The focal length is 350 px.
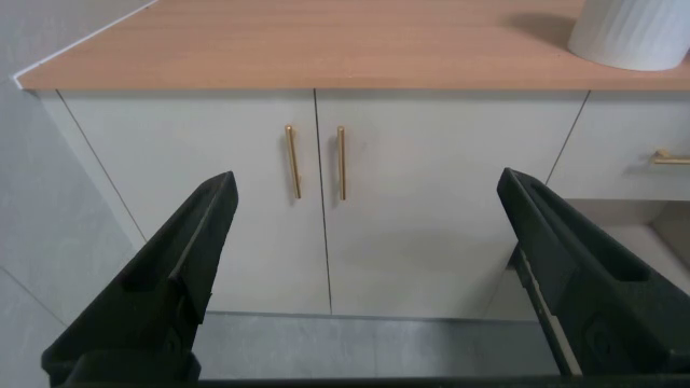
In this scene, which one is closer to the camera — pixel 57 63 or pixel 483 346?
pixel 57 63

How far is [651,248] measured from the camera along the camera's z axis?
2.357 ft

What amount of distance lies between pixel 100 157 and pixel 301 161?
0.33m

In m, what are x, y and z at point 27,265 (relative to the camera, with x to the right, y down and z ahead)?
(-0.456, 0.095, 0.509)

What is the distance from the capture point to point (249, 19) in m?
0.70

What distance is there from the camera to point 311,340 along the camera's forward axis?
0.97 metres

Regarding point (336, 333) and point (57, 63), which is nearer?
point (57, 63)

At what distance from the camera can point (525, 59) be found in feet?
1.66

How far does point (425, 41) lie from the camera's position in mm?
576

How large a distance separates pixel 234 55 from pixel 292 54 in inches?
3.43

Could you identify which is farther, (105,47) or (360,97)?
(105,47)

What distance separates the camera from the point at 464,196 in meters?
0.60

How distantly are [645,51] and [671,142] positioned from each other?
0.544ft

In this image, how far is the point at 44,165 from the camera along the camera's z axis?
52.6 centimetres

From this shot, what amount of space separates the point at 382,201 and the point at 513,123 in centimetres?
23.8

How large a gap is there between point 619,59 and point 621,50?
0.01 m

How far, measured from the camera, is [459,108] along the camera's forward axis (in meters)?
0.49

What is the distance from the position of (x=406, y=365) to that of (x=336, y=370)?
0.598ft

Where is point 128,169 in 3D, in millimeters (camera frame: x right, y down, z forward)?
(-358, -50, 590)

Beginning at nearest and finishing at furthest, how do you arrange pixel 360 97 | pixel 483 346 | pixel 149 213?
pixel 360 97 < pixel 149 213 < pixel 483 346

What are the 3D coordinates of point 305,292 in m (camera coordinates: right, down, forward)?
(-0.088, 0.218, 0.833)

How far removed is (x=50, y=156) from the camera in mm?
533

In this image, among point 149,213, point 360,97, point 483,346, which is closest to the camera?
point 360,97
